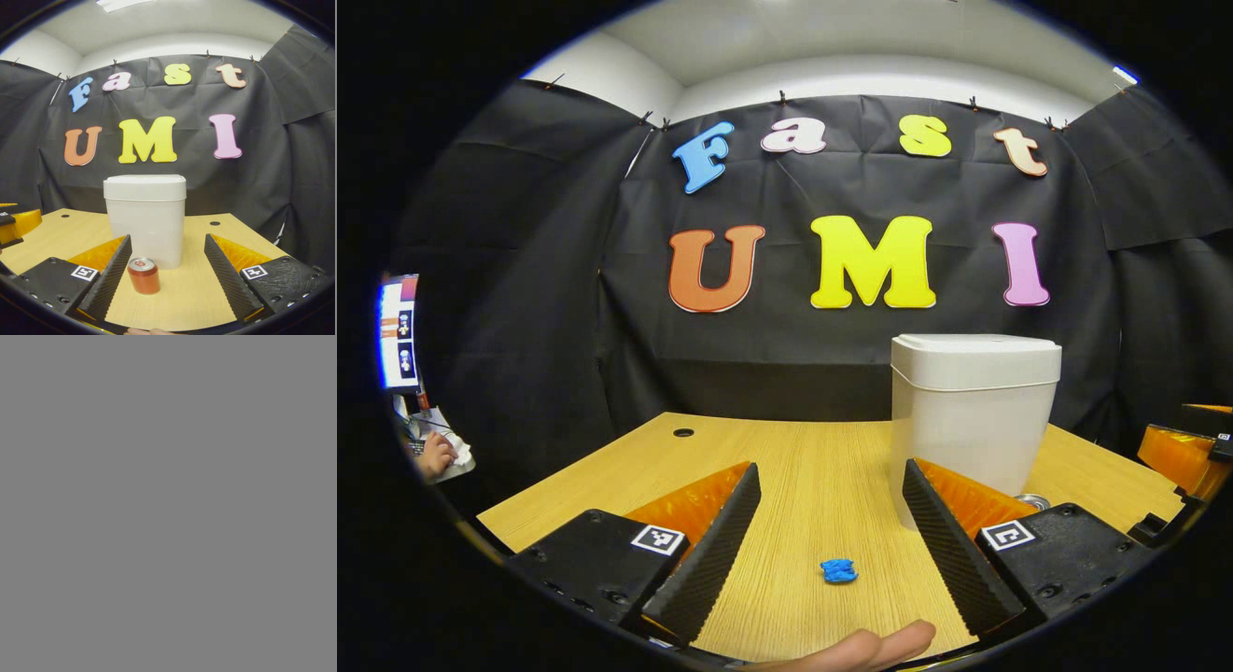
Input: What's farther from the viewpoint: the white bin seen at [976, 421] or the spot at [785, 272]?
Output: the spot at [785, 272]
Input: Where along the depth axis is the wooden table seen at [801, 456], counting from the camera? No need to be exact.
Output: 53 cm
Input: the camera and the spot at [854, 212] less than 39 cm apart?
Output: nope
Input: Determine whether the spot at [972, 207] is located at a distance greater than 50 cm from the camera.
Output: yep
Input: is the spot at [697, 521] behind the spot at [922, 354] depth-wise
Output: nope
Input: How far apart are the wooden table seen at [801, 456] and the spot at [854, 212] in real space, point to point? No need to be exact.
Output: 70 cm
